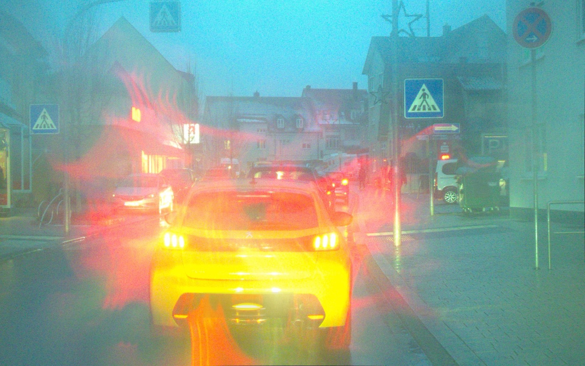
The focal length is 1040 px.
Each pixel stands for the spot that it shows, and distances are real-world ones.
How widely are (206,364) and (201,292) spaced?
1.82 ft

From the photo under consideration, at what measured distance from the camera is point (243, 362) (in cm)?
806

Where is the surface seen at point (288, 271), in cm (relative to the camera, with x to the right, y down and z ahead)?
(-2, 72, 821)

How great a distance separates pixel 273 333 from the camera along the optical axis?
810cm

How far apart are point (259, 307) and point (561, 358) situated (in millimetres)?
2404

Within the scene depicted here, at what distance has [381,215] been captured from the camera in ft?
65.1

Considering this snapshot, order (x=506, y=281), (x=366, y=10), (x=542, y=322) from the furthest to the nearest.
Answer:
(x=366, y=10)
(x=506, y=281)
(x=542, y=322)

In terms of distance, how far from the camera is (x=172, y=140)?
56.0 m

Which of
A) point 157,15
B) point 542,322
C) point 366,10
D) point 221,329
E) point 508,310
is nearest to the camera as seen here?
point 221,329

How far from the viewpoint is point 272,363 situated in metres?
8.04

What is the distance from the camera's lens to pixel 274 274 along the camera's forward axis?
323 inches

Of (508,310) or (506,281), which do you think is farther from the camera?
(506,281)

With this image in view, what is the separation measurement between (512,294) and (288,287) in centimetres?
480

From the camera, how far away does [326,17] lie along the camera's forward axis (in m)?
19.8

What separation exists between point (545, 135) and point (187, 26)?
917cm

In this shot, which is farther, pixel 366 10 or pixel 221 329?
pixel 366 10

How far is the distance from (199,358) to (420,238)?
1370 cm

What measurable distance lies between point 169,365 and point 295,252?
1311 mm

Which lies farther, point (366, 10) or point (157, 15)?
point (157, 15)

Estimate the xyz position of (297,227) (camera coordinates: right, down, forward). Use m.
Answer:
(0.05, 0.38, 8.28)

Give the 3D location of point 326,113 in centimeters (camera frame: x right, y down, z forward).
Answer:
(69, -126, 1994)

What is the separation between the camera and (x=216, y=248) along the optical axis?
8.22 metres

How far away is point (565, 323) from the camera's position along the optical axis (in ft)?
32.4
